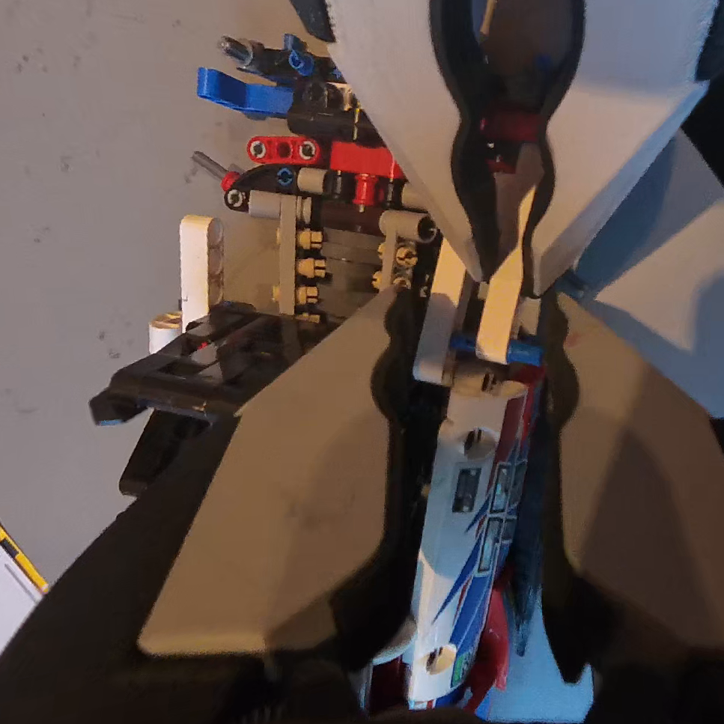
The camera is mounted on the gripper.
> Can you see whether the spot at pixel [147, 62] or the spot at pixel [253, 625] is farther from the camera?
the spot at pixel [147, 62]
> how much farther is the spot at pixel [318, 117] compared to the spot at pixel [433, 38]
by 7.2 centimetres
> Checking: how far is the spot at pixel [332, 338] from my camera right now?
The camera is 11.5 centimetres from the spot at pixel [332, 338].
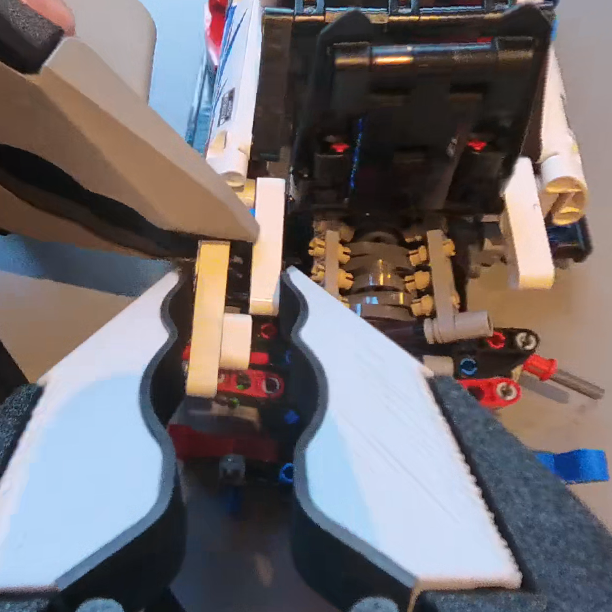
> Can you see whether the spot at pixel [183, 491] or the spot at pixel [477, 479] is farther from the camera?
the spot at pixel [183, 491]
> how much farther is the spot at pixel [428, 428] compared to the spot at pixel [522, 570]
by 2.0 centimetres
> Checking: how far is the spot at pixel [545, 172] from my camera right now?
The camera is 15.9 centimetres from the spot at pixel [545, 172].
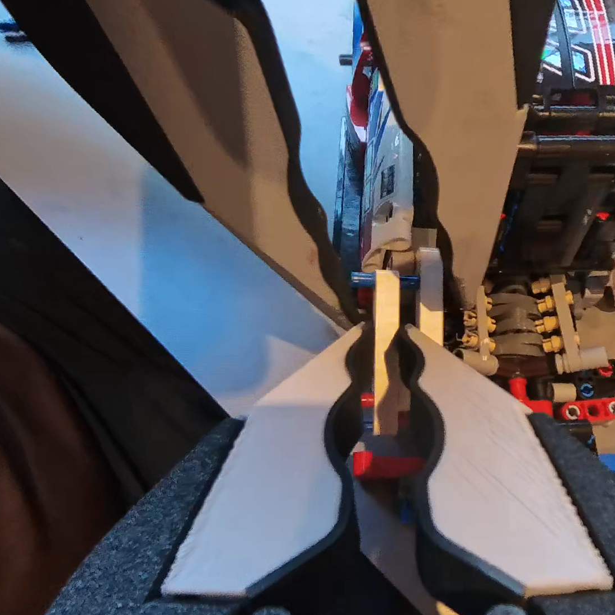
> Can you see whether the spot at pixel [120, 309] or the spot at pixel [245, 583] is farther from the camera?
the spot at pixel [120, 309]
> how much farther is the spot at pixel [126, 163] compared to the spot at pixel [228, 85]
by 14.5 centimetres
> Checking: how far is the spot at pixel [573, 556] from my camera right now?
The camera is 5.6 centimetres from the spot at pixel [573, 556].
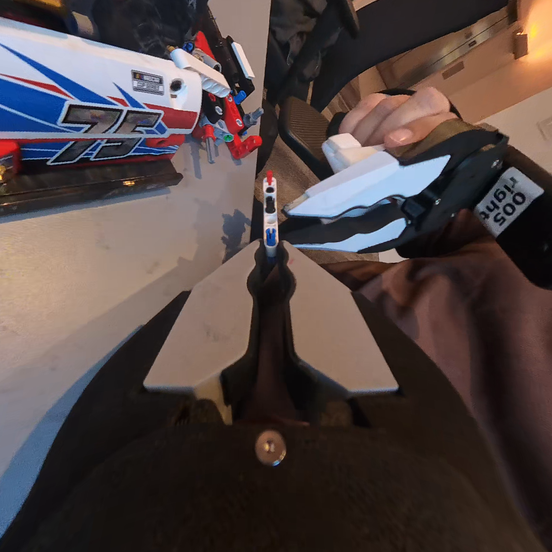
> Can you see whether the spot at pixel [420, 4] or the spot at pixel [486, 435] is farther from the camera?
the spot at pixel [420, 4]
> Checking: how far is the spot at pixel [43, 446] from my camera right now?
The camera is 8.5 centimetres from the spot at pixel [43, 446].
